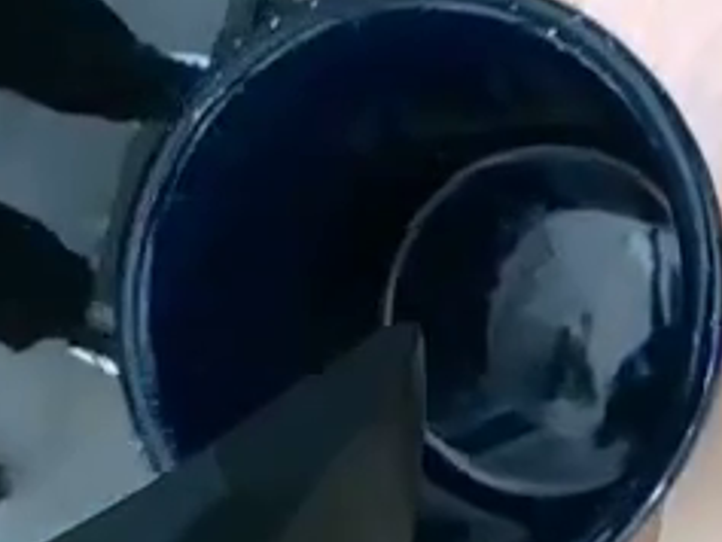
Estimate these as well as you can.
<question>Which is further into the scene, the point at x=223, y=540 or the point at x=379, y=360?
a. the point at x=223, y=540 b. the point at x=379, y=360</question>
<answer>b</answer>
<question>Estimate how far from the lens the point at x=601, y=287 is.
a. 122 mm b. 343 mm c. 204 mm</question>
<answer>c</answer>
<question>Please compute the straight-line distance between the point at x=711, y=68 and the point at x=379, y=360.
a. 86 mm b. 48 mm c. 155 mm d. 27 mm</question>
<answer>c</answer>
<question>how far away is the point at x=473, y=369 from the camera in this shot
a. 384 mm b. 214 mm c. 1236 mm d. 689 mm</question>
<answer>b</answer>
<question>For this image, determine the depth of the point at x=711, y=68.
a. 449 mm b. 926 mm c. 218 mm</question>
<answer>c</answer>
